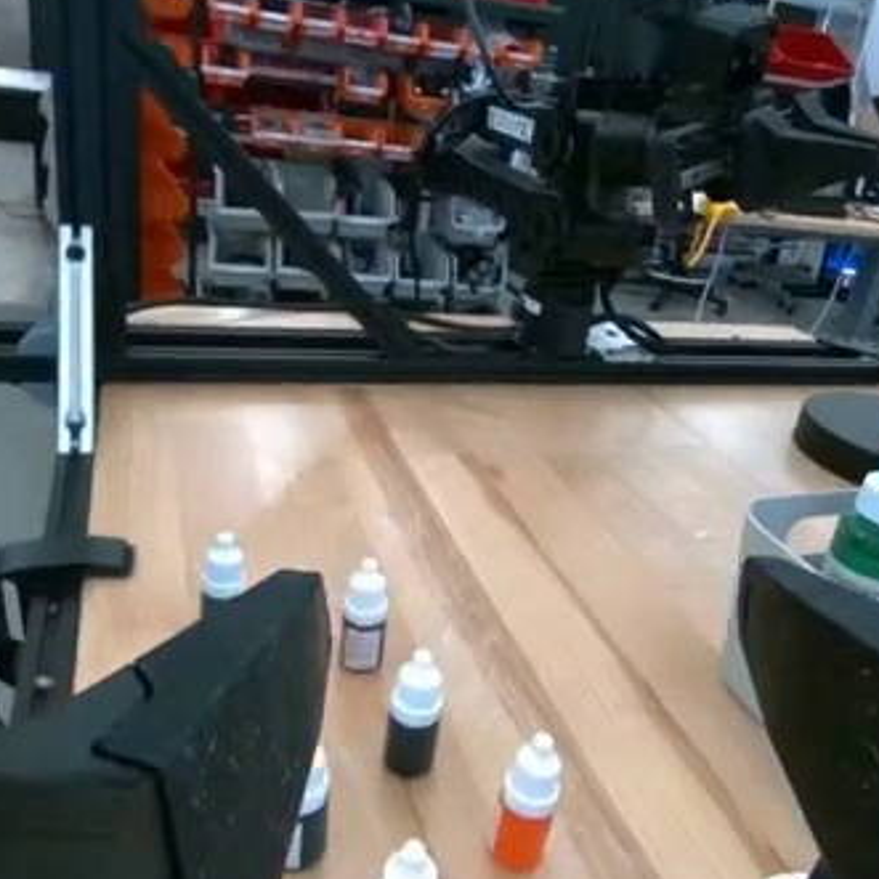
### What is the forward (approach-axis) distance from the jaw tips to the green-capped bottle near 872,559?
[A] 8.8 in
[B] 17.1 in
[A] 8.8 in

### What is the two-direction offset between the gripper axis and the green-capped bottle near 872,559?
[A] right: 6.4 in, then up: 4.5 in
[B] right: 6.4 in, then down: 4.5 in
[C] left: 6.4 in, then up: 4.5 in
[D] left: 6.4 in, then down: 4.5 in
[B] right: 6.4 in, then down: 4.5 in

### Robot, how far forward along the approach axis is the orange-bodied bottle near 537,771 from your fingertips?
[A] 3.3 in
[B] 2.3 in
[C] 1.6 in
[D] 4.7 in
[D] 4.7 in

